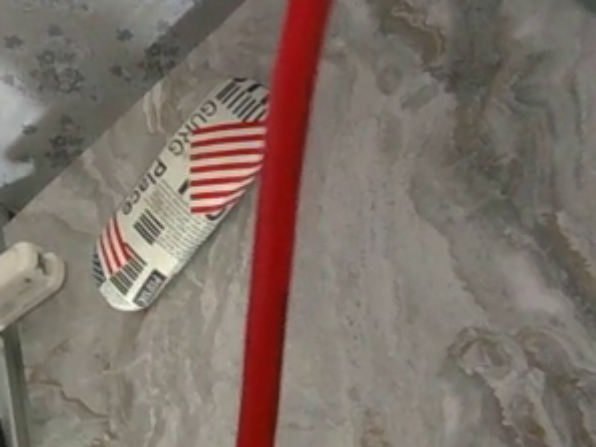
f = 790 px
Which one is more in the foreground, the spot at pixel column 322, row 339 or the spot at pixel column 492, row 391? The spot at pixel column 492, row 391
Between the spot at pixel column 448, row 265 and the spot at pixel column 107, row 83, which is further from where the shot was taken? The spot at pixel column 107, row 83
From where this photo was taken, how far away is the spot at pixel column 11, row 73? Approx. 588 millimeters
Let me know whether the spot at pixel column 137, row 249 is farther from the camera than 800 millimeters. (yes/no) No
